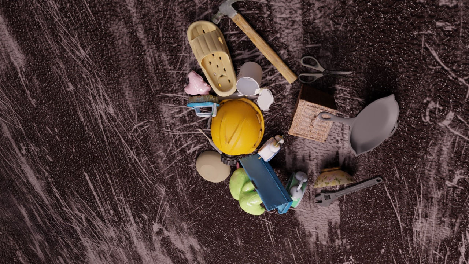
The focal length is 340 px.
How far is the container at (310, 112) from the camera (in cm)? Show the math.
Opposite edges: (322, 91), (306, 138)
Real size ≈ 15.5 cm
Size in pixels = √((322 − 306)² + (138 − 91)²) = 50 px
Distance = focal length × real size / size in pixels = 340 × 15.5 / 50 = 105.4 cm
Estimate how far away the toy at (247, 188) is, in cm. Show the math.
Opposite edges: (234, 170), (259, 215)
Real size ≈ 20.2 cm
Size in pixels = √((259 − 234)² + (215 − 170)²) = 51 px
Distance = focal length × real size / size in pixels = 340 × 20.2 / 51 = 134.7 cm
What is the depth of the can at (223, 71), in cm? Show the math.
Opposite edges: (221, 52), (221, 86)
Real size ≈ 11.4 cm
Size in pixels = 86 − 52 = 34 px
Distance = focal length × real size / size in pixels = 340 × 11.4 / 34 = 114.0 cm
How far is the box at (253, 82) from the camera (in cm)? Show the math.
Opposite edges: (245, 62), (265, 111)
Real size ≈ 17.1 cm
Size in pixels = √((265 − 245)² + (111 − 62)²) = 53 px
Distance = focal length × real size / size in pixels = 340 × 17.1 / 53 = 109.7 cm
